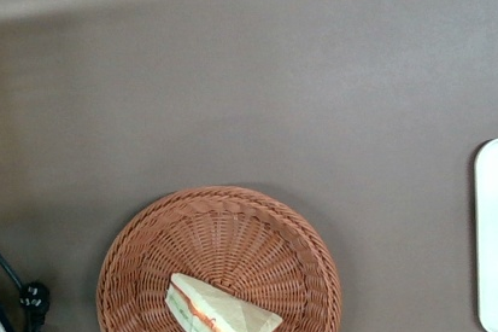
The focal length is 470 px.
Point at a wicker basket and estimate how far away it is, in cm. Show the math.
Location: (154, 252)
Endpoints: (96, 308), (340, 294)
Span in pixels = √((340 - 96)² + (308 - 294)²) = 244 px
True span ≈ 29.4 cm
Distance = focal length × true span / span in pixels = 470 × 29.4 / 244 = 56.6 cm
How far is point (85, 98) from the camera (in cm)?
56.9
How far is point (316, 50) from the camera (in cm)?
56.0
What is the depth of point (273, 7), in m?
0.551
